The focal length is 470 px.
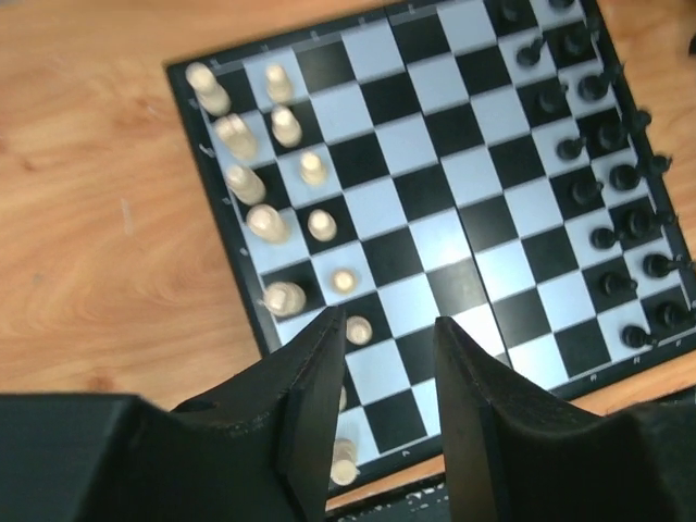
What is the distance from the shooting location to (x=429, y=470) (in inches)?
11.55

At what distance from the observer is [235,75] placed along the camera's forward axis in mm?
294

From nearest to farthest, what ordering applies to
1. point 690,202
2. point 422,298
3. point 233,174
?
point 233,174
point 422,298
point 690,202

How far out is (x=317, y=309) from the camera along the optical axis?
11.22 inches

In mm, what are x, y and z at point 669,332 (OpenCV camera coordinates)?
(210, 46, 286)

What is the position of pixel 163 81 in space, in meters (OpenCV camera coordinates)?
(-0.116, -0.114, 0.309)

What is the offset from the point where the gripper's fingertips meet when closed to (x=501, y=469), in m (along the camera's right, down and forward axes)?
(0.007, 0.006, -0.091)

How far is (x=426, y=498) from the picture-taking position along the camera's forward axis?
293 mm

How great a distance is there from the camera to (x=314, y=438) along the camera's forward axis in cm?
9.8

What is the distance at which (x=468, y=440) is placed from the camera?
7.9cm

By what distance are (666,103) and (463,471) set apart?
34.4 centimetres

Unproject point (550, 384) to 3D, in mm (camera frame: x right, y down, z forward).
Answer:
(128, 78, 284)

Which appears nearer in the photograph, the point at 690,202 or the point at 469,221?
the point at 469,221

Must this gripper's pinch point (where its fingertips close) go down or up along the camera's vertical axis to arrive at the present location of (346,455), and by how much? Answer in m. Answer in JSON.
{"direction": "down", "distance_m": 0.088}

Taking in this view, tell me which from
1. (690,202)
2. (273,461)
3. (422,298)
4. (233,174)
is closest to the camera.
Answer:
(273,461)

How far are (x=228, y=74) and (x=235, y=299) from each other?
5.44 inches

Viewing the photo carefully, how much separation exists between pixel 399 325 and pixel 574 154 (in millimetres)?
157

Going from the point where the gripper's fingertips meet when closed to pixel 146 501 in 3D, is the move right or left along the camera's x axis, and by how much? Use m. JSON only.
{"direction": "left", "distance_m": 0.029}

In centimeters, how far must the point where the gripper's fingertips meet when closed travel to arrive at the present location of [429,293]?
14.3

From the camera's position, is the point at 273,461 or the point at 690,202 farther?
the point at 690,202

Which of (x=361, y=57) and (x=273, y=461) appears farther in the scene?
(x=361, y=57)

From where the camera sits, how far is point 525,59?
29.5 centimetres

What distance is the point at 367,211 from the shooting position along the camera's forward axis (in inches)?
11.38

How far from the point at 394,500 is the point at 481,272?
154mm

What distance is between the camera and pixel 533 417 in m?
0.07

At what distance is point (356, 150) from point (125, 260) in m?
0.16
